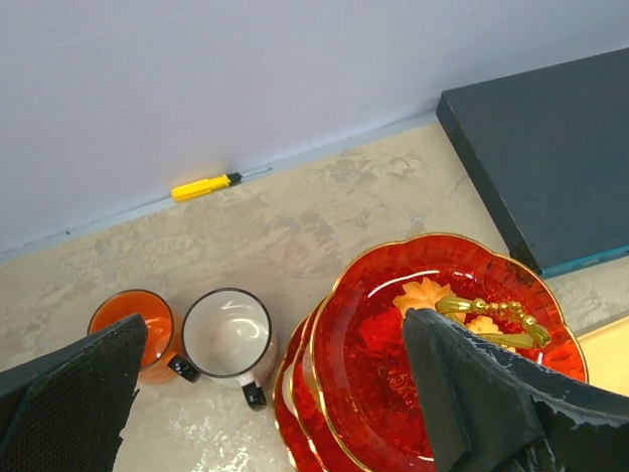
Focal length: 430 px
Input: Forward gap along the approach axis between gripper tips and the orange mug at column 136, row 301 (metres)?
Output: 0.183 m.
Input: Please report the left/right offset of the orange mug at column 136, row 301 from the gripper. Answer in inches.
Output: Left by 6.7 in.
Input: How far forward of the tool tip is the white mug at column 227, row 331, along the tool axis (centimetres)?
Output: 18.8 cm.
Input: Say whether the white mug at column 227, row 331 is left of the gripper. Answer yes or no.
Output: Yes.
